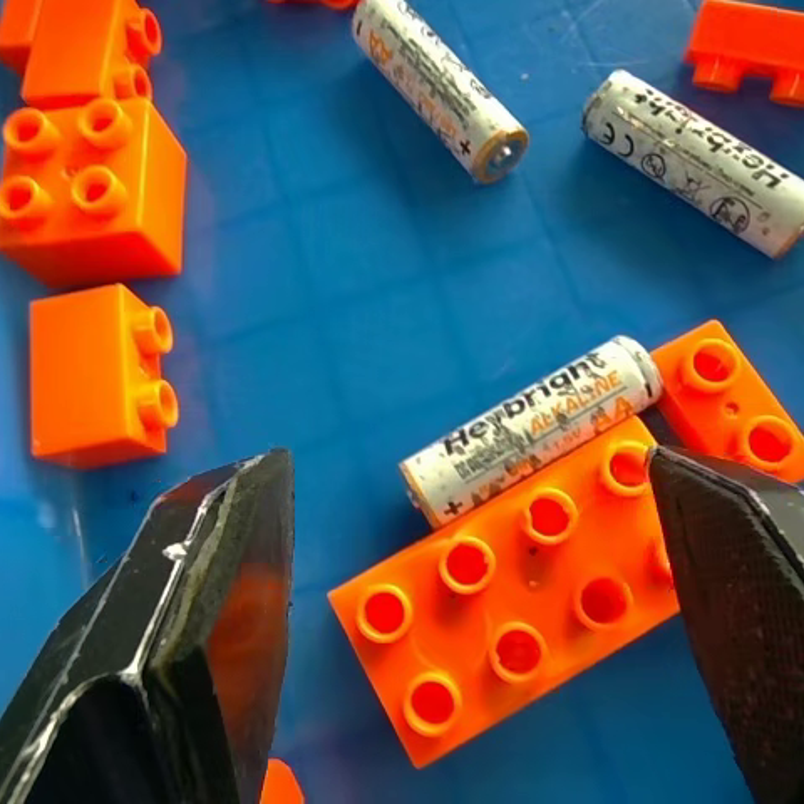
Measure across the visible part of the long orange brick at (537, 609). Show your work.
Actual size ~ 3.0 cm
Edges: (478, 508), (575, 674)
Apparent size = sqrt((575 - 478)**2 + (674 - 508)**2) = 192 px
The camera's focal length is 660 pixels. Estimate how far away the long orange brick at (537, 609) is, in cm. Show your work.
Depth = focal length * actual size / apparent size = 660 * 3.0 / 192 = 10.3 cm
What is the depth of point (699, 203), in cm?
12.9
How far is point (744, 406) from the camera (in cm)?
11.5
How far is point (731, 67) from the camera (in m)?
0.135
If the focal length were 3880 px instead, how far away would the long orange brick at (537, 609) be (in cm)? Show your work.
Depth = focal length * actual size / apparent size = 3880 * 3.0 / 192 = 60.6 cm
